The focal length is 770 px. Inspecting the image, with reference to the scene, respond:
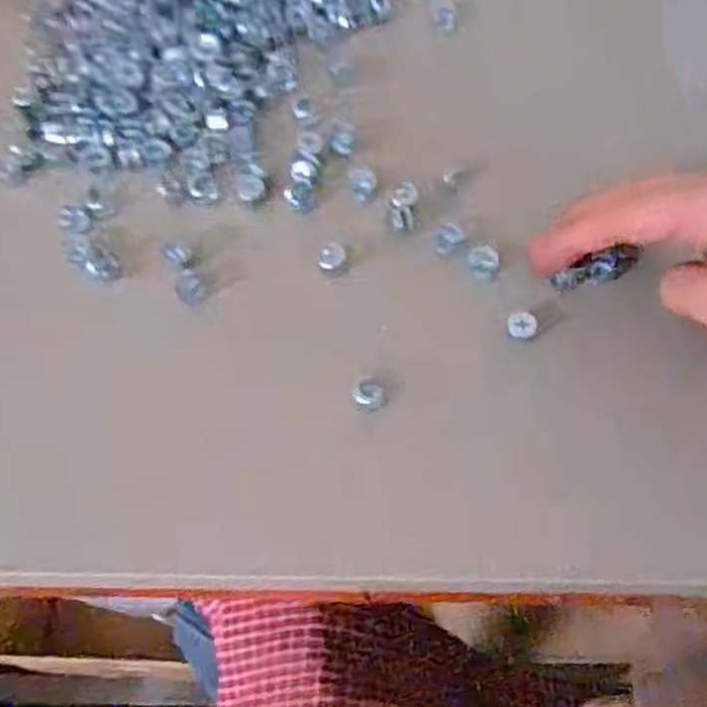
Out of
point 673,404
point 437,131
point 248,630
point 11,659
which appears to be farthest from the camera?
point 11,659

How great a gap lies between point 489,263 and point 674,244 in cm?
8.9

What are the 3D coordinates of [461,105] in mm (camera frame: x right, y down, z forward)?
(62, -125, 441)

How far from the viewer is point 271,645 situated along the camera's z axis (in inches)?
19.88

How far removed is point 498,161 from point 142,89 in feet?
0.613

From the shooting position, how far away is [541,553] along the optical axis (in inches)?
15.14

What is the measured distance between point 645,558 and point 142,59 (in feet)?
1.200

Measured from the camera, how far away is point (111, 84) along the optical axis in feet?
1.502

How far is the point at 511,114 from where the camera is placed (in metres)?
0.439

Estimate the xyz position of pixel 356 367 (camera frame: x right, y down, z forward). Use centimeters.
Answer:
(0.4, 1.1, 40.5)

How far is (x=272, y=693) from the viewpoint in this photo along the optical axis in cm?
48.8

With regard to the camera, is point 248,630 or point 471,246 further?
point 248,630

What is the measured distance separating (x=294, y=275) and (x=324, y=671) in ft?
0.827

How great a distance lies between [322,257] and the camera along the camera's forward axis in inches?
15.99

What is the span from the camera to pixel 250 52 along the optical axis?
0.470m

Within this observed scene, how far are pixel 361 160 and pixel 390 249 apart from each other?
52mm

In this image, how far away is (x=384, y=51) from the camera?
469mm

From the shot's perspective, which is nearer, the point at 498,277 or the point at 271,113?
the point at 498,277

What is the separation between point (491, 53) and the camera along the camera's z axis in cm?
45.9

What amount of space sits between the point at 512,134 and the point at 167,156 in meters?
0.177

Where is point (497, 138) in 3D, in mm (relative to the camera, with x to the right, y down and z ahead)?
(79, -107, 429)

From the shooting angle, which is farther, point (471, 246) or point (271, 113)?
point (271, 113)

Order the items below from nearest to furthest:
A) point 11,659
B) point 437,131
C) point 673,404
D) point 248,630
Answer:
point 673,404, point 437,131, point 248,630, point 11,659
